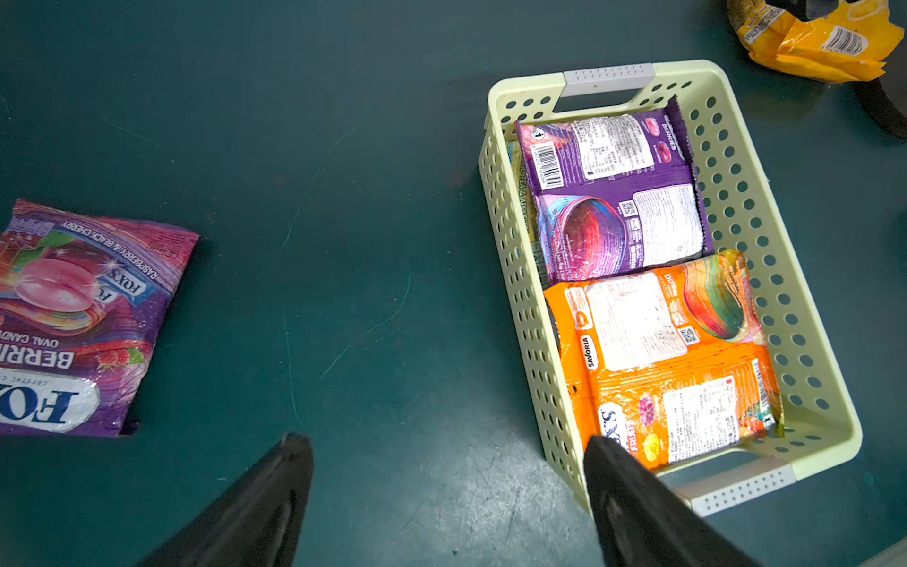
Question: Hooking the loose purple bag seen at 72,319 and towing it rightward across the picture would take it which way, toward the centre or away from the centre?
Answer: toward the centre

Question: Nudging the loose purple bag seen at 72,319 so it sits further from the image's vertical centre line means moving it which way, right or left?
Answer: left

